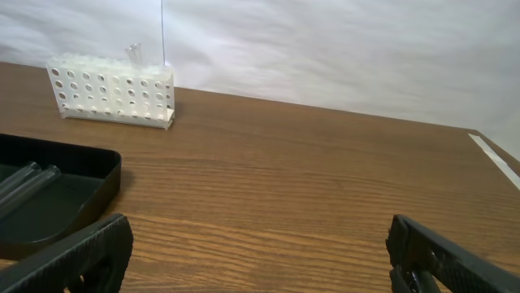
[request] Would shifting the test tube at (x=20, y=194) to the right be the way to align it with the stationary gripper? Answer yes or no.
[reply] yes
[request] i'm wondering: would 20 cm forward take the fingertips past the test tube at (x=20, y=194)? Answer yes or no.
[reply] yes
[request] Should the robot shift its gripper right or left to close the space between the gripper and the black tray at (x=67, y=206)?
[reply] left
